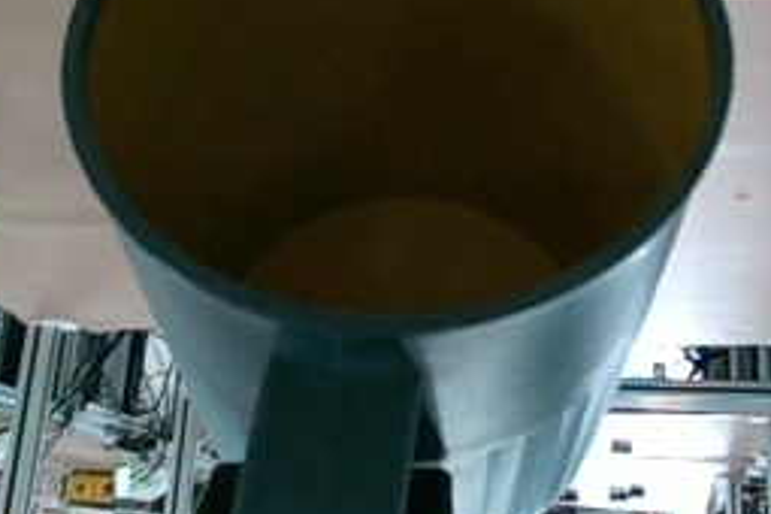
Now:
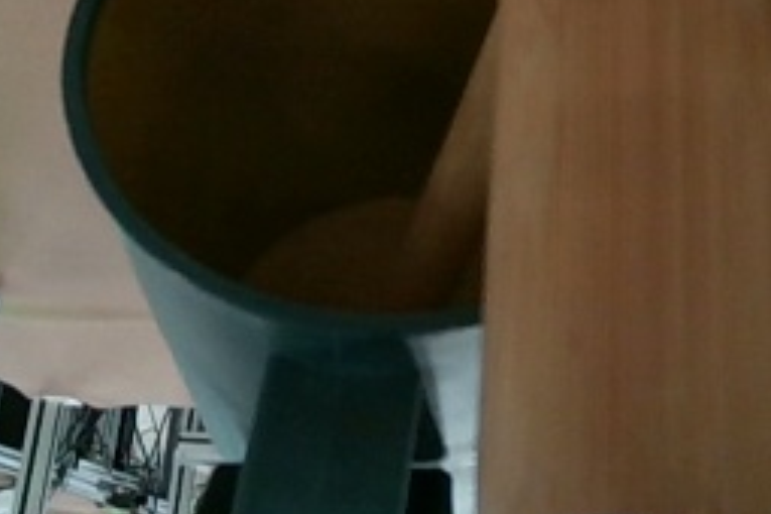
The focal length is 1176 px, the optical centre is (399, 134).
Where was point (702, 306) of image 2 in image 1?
out of view
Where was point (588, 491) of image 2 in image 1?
out of view
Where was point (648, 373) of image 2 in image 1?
out of view
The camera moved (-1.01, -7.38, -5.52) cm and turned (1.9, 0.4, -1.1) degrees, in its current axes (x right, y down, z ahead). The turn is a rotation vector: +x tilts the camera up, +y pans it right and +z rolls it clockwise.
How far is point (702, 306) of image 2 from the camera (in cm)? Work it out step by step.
Same point in image 1: out of view, so can't triangulate
Estimated depth: about 8.6 cm
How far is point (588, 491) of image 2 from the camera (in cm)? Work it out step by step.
Same point in image 1: out of view, so can't triangulate
Estimated depth: about 8.4 cm
